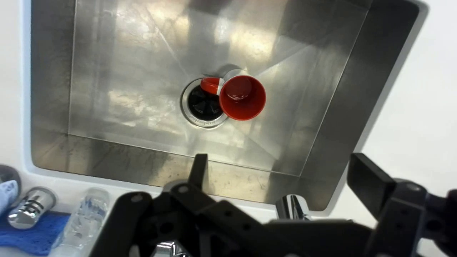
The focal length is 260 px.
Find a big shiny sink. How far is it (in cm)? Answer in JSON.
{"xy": [125, 89], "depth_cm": 56.3}
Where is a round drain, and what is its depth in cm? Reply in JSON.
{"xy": [202, 107], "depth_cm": 60.2}
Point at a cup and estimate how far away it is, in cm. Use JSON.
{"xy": [243, 97], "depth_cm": 57.9}
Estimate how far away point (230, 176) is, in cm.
62.0
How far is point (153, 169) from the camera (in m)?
0.55
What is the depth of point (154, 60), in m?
0.55
